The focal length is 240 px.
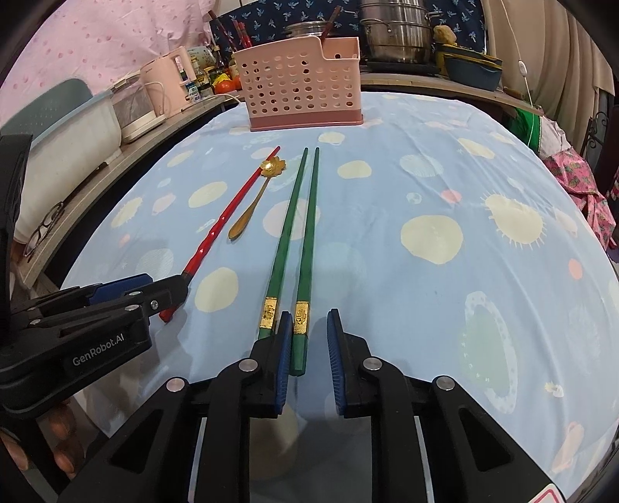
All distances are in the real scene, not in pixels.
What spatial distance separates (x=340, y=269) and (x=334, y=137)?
0.21 meters

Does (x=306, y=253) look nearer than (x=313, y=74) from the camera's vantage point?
Yes

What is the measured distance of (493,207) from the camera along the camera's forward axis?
0.16 meters

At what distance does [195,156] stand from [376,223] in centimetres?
31.5

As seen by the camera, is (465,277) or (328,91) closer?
(465,277)

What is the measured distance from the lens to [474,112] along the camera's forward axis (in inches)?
14.30

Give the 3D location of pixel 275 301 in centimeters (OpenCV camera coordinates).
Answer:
(-2.0, 2.4, 13.4)

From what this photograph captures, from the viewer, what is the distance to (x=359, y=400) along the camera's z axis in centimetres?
6.3

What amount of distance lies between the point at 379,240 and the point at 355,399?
0.11 meters

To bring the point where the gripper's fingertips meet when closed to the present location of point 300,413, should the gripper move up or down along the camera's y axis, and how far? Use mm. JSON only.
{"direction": "down", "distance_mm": 36}

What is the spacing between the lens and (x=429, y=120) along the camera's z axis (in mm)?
303

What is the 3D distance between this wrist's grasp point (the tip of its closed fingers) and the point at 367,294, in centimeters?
3.6

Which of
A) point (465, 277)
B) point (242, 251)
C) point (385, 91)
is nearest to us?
point (465, 277)

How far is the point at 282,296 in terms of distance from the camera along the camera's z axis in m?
0.14

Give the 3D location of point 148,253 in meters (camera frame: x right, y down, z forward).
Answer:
(-0.155, -0.006, 0.191)

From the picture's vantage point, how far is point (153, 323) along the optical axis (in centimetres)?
14.0

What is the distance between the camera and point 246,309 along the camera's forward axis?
139mm

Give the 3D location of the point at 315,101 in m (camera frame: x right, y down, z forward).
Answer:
(0.006, -0.233, 0.298)

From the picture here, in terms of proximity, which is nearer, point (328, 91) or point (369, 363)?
point (369, 363)

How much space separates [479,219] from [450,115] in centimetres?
32.7

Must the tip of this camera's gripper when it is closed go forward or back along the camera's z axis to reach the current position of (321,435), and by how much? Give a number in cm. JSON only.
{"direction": "back", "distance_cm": 4.1}

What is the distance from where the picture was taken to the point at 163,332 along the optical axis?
0.14m

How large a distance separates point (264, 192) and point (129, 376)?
195 millimetres

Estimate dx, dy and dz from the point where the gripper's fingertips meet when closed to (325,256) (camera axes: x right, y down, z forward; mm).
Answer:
(8, -39, 27)

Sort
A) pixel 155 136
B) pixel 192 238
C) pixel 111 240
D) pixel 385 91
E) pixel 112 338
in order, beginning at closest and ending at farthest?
pixel 112 338 → pixel 192 238 → pixel 111 240 → pixel 155 136 → pixel 385 91

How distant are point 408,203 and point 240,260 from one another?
136 millimetres

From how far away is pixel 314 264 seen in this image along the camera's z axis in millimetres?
154
